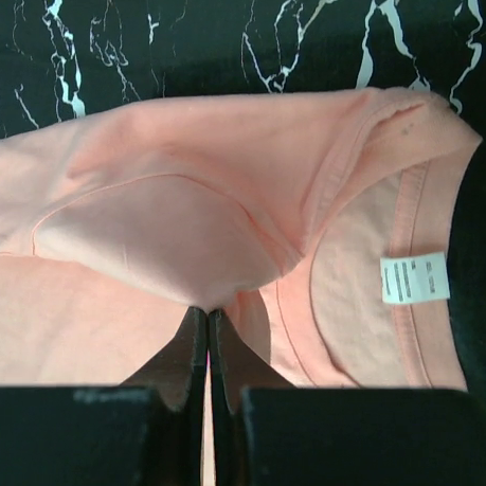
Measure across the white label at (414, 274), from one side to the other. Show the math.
True size ≈ 2.4 cm
Edge pixels: (412, 257), (417, 301)
Apparent size = √((417 − 412)² + (301 − 257)²) = 44 px
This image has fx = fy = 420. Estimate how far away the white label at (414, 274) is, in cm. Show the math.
Distance = focal length × true size ÷ apparent size = 420 × 2.4 ÷ 44 = 22.9 cm
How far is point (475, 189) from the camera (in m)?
0.20
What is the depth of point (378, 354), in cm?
24.1
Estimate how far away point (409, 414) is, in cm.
3.3
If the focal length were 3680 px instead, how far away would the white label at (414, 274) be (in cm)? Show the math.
Distance = focal length × true size ÷ apparent size = 3680 × 2.4 ÷ 44 = 200.7 cm
